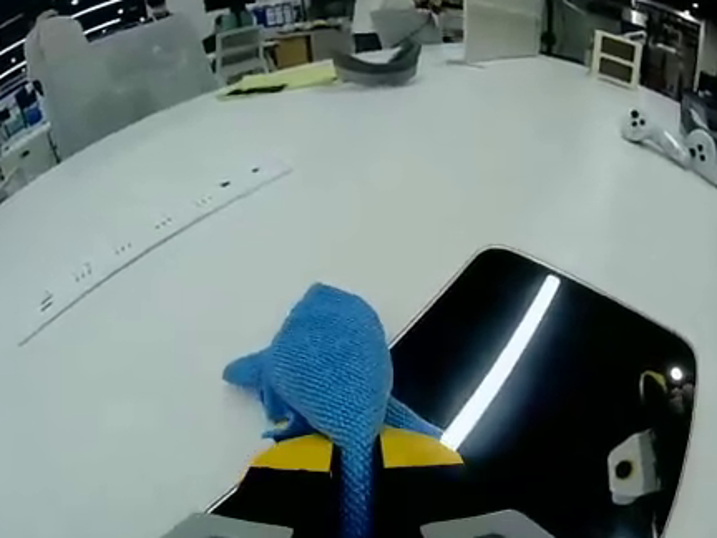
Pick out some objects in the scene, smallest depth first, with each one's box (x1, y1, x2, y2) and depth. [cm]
1. white power strip: [20, 163, 290, 345], 23.4 cm
2. white office chair: [372, 8, 443, 48], 115.2 cm
3. white office chair: [216, 25, 271, 85], 234.5 cm

